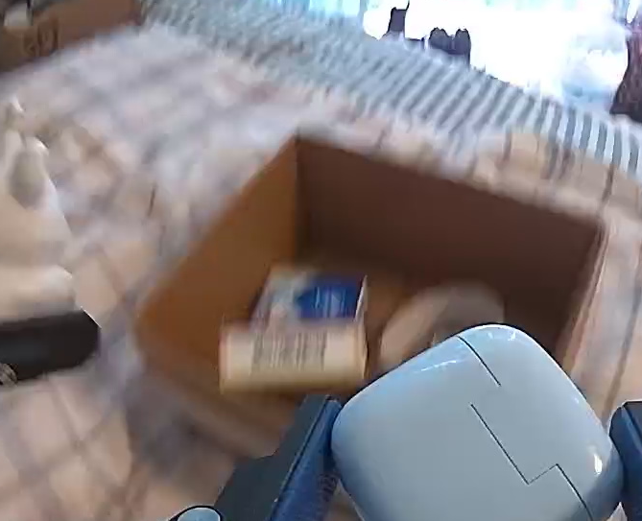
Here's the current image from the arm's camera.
What's the z-distance of point (x=483, y=431) from the camera? [mm] A rough figure will do.
Answer:
Point (x=483, y=431) sits about 98 mm away.
Check: point (x=327, y=366) nearer than 620 mm to camera?
Answer:
yes
Which would the camera see as farther away: point (x=479, y=341) or point (x=175, y=178)?
Answer:
That's point (x=175, y=178).
What distance separates point (x=479, y=341) from point (x=175, y=178)? [mm] A rough figure will do.
Answer:
roughly 401 mm
What is the distance between the camera and point (x=606, y=176)? [mm] A rough figure will do.
Answer:
Around 490 mm.
Tell me the distance from the viewpoint to point (x=314, y=89). [mm] A rough figure will do.
Answer:
Around 616 mm.
Let me know the depth of point (x=598, y=372). [mm] A rough figure will do.
Answer:
363 mm.
